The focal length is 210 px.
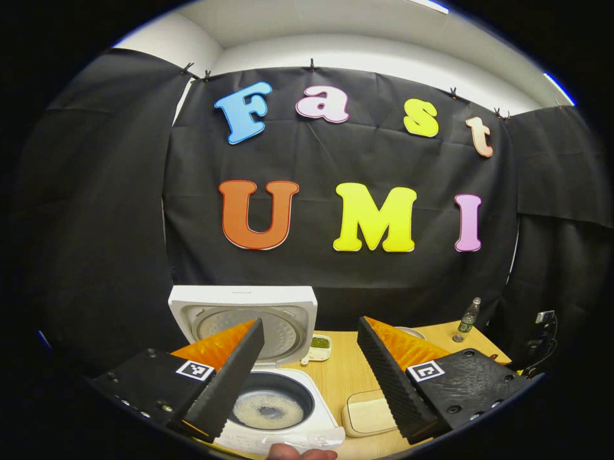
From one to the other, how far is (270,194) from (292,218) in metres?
0.139

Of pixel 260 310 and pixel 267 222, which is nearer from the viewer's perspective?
pixel 260 310

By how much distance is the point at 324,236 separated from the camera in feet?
2.566

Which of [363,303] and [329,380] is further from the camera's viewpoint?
[363,303]

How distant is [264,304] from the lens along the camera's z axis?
26.4cm

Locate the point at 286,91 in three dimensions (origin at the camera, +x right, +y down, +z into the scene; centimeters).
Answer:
(-10.1, -70.8, 71.6)

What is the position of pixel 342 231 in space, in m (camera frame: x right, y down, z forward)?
(0.136, 0.007, 0.775)

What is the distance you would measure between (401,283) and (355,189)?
1.577 ft

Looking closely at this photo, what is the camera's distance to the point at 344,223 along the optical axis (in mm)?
773

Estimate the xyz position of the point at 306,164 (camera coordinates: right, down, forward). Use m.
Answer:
(-0.003, -0.292, 0.764)

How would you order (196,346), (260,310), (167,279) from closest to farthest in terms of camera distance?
(196,346) → (260,310) → (167,279)

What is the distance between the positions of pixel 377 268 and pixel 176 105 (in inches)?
47.74

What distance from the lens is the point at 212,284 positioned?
775 millimetres

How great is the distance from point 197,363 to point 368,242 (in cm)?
76.3

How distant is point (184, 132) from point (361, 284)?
1.068 meters

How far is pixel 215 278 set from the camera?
0.772 meters

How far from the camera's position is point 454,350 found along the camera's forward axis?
43.7 cm

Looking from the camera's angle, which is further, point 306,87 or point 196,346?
point 306,87

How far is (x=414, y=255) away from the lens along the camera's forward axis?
755 millimetres

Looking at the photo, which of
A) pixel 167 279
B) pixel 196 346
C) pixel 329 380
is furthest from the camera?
pixel 167 279

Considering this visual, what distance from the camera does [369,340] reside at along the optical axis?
0.384 feet

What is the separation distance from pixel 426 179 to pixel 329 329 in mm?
837

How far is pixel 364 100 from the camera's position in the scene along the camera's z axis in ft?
2.369
